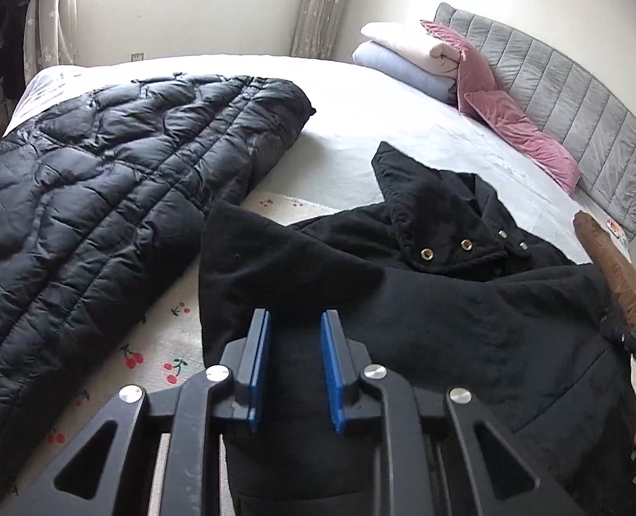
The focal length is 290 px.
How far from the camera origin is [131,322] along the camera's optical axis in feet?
0.439

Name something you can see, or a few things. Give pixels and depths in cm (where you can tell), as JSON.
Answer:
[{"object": "white-sheeted bed", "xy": [376, 110], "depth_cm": 61.3}, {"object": "quilted jacket", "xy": [97, 198], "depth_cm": 14.3}, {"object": "black fleece hooded coat", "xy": [445, 318]}]

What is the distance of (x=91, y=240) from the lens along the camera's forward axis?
0.417 feet

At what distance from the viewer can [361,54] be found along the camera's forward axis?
1257 millimetres

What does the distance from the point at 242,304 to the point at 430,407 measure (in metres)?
0.096

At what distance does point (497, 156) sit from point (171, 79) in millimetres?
825

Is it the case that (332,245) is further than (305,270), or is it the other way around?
(332,245)

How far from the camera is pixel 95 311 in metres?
0.112

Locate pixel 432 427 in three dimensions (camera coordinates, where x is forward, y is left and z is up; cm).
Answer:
(6.4, -3.2, -4.6)

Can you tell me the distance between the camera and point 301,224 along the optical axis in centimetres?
22.5

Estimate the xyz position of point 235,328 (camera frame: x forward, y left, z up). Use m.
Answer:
(0.132, 0.040, -0.034)

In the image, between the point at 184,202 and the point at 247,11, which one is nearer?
the point at 184,202

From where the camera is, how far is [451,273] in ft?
0.733

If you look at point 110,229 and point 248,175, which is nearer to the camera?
point 110,229

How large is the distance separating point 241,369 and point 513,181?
2.417ft

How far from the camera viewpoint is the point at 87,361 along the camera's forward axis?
0.101 meters

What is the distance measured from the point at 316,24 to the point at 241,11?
1.814ft

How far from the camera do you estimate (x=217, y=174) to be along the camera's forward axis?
22.0 centimetres
